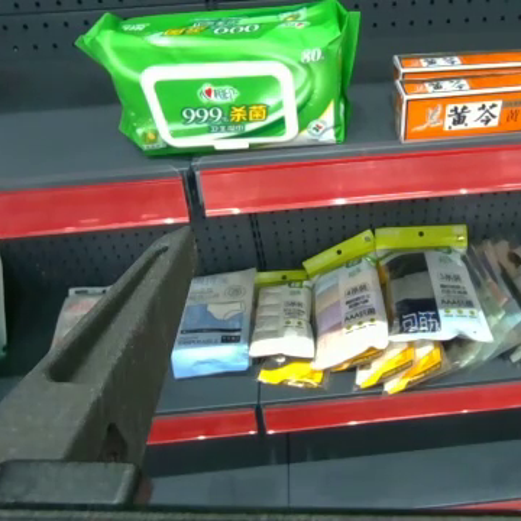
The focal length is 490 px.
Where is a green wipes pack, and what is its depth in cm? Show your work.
Pixel: (230, 77)
Edges: (114, 84), (351, 70)
Span in pixels = sqrt((351 - 114)^2 + (84 - 70)^2) = 237 px
True span ≈ 18.3 cm
Distance = focal length * true span / span in pixels = 490 * 18.3 / 237 = 37.8 cm
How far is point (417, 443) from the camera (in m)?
1.058
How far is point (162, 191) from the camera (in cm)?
41.8
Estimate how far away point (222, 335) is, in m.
0.752
